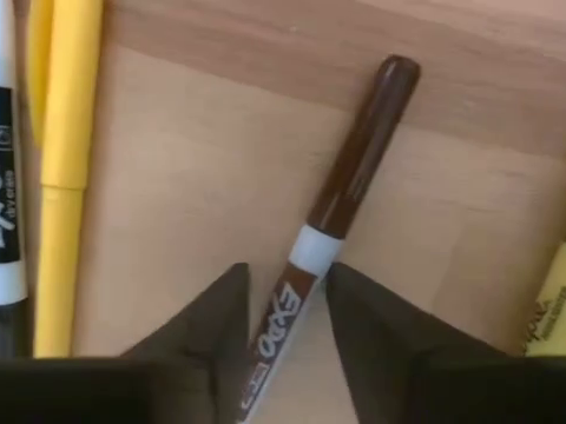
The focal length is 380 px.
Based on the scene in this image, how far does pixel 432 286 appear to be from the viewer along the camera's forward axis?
10.6cm

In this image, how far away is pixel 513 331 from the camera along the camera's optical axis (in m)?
0.108

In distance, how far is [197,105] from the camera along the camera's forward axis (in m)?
0.099

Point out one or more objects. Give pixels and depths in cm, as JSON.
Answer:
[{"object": "yellow marker", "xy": [66, 177], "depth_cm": 9.6}, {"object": "brown marker", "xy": [355, 166], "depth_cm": 9.5}]

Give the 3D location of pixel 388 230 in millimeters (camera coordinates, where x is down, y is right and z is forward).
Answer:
(5, 28, 104)

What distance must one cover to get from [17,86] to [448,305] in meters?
0.131

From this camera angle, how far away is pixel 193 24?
96 mm

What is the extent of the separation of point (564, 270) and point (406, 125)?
2.04 inches

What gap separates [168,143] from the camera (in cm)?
10.1

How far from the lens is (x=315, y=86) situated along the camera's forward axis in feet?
0.322

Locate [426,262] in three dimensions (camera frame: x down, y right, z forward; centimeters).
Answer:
(1.4, 3.8, 10.5)

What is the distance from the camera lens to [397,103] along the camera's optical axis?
9.4cm

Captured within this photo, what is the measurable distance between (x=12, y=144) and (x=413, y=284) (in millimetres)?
114

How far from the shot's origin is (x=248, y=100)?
99mm

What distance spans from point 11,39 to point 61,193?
0.140 ft
